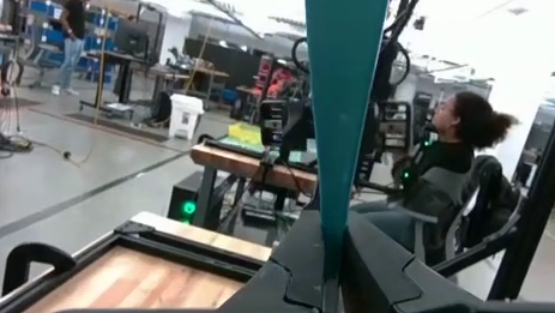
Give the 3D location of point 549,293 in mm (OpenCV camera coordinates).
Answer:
(2359, 1184, 3214)

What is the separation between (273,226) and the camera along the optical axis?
9.507ft

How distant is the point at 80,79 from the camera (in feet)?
19.308

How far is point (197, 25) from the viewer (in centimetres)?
554.9

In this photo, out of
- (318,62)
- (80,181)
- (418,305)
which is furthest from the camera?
(80,181)

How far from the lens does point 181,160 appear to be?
15.845 ft

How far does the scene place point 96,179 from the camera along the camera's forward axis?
3580 millimetres

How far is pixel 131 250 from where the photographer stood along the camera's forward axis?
2.497ft

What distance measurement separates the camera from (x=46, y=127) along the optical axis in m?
4.815

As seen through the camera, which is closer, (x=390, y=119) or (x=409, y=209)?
(x=390, y=119)

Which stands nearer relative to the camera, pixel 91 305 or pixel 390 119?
pixel 390 119

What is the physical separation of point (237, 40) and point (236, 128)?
3.430 meters

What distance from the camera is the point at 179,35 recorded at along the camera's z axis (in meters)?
5.621

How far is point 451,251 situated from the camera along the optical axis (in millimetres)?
1828

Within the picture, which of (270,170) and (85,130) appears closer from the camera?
(270,170)

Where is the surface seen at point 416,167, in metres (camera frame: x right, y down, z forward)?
(0.676, 0.052, 1.854)

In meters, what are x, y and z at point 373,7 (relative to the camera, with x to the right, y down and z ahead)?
(0.020, -0.030, 0.078)

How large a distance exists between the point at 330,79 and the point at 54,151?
4578mm

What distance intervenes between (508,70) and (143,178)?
4326 mm

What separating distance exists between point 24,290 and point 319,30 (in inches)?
25.05

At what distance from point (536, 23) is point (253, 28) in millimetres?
3468

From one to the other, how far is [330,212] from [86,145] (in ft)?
16.231

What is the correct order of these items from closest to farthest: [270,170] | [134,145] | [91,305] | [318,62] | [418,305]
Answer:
1. [418,305]
2. [318,62]
3. [91,305]
4. [270,170]
5. [134,145]
